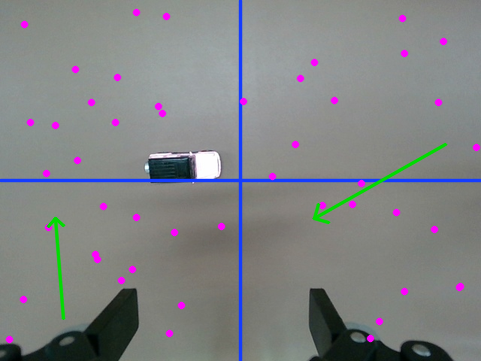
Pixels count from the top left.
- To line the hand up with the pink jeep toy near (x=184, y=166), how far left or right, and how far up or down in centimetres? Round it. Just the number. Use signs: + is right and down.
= [-9, -6]
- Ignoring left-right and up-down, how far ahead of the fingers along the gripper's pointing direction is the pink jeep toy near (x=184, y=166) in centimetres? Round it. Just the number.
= 35
